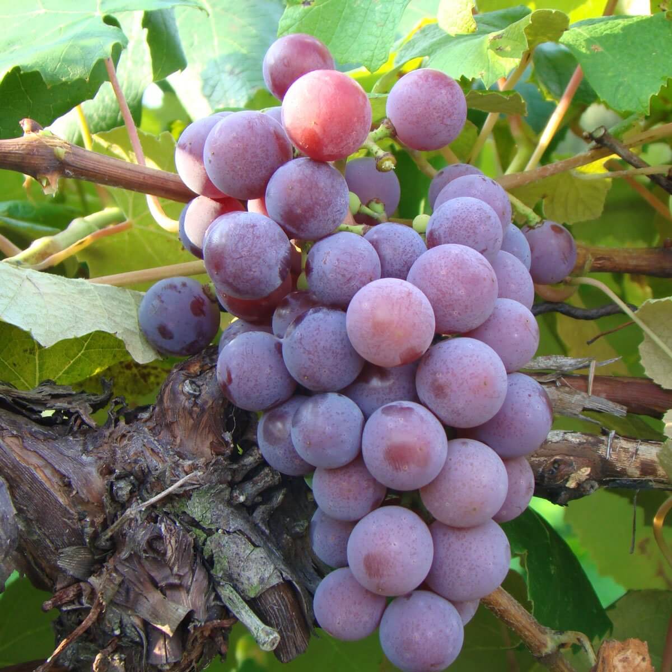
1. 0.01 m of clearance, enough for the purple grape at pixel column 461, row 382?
No
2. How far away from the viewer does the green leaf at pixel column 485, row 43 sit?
0.275 m
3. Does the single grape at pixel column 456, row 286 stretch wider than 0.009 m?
Yes
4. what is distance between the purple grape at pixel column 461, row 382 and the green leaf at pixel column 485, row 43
0.111 m
